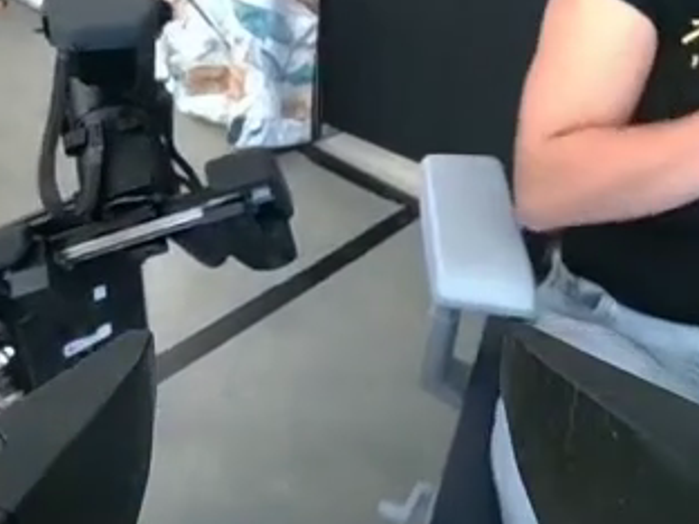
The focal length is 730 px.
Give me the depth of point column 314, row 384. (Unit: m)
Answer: roughly 1.64 metres
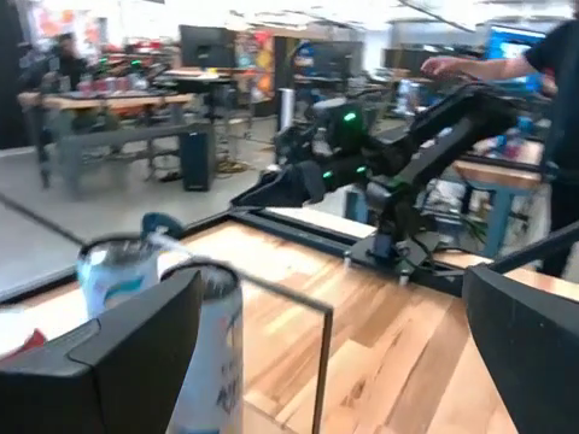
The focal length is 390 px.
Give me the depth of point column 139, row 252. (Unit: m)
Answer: roughly 0.30 metres
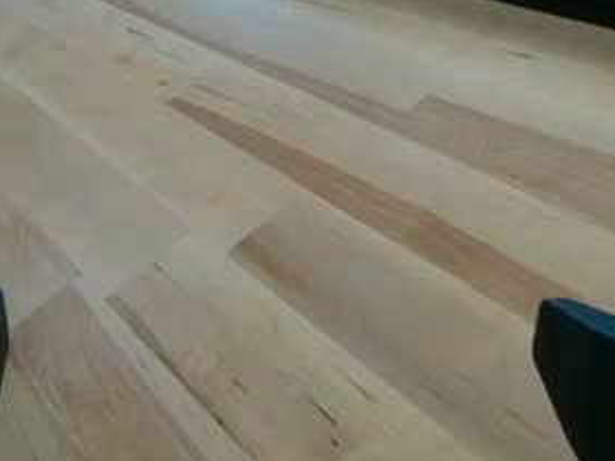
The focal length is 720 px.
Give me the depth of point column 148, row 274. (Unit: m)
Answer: roughly 0.29 metres
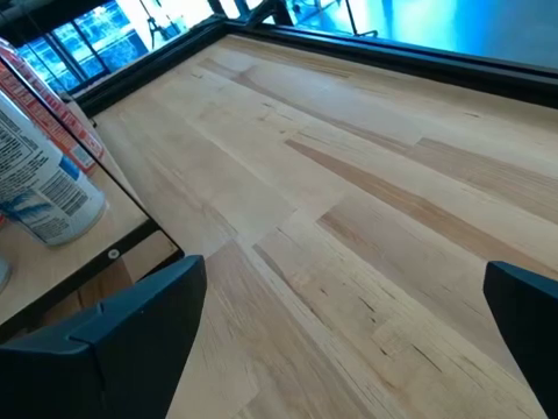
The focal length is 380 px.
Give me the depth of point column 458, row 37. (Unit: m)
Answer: roughly 2.11 metres
